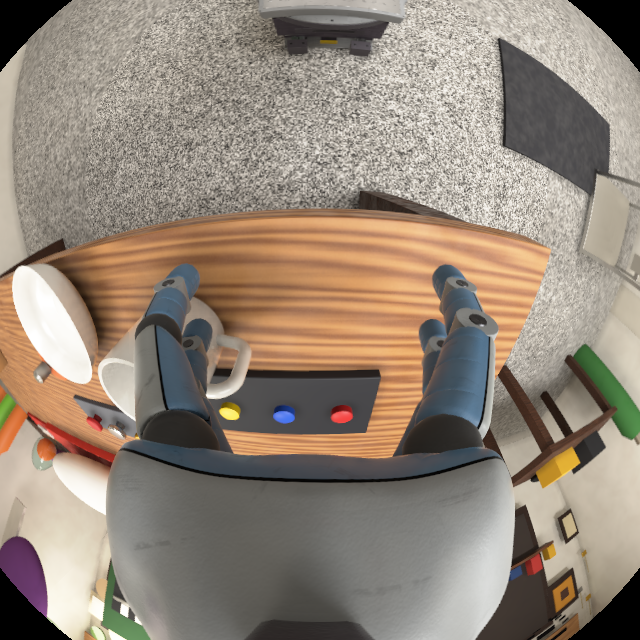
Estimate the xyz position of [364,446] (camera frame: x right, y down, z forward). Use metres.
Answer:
(0.075, 0.214, 0.370)

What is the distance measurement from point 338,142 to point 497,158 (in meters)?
0.69

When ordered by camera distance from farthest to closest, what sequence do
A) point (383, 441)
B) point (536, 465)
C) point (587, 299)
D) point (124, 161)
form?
point (587, 299), point (536, 465), point (124, 161), point (383, 441)

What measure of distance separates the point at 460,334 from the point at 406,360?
0.20m

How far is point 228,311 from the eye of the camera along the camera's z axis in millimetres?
220

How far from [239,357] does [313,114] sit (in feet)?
2.91

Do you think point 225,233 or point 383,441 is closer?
point 225,233

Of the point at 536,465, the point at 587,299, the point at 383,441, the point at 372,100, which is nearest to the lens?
the point at 383,441

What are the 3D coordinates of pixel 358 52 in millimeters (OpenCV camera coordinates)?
(134, -934, 471)

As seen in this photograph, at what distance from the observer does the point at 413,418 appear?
0.292ft

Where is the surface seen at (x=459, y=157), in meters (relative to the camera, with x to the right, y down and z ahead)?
(0.555, -0.646, 0.707)

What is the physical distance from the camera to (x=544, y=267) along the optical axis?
7.53 inches

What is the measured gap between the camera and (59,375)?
228mm

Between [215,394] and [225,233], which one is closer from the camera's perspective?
[215,394]

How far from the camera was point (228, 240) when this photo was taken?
7.20 inches

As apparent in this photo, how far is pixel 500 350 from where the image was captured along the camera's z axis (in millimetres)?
257

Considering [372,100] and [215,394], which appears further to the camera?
[372,100]

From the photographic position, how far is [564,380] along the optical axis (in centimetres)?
159.2

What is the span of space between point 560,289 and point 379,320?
1.71 metres

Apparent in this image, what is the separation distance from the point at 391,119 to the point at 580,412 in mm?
3128

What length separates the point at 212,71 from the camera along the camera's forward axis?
19.84 inches

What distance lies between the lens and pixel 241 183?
0.78 meters

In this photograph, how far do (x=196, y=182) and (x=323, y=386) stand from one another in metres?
0.93
